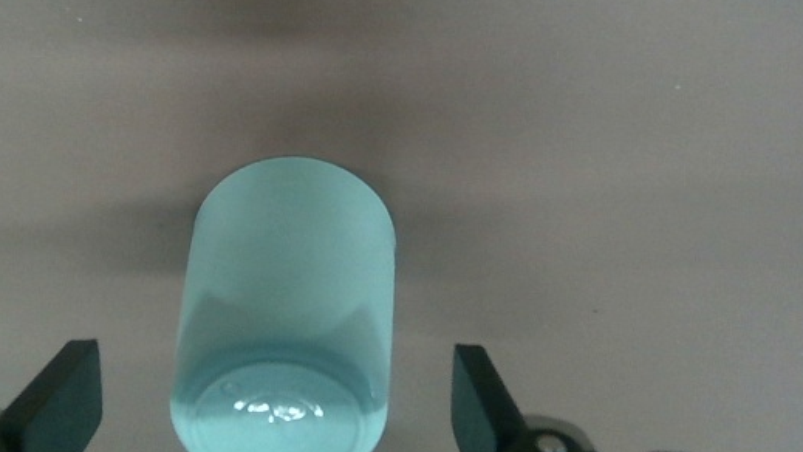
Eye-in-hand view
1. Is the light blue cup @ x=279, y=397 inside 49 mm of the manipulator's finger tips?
yes
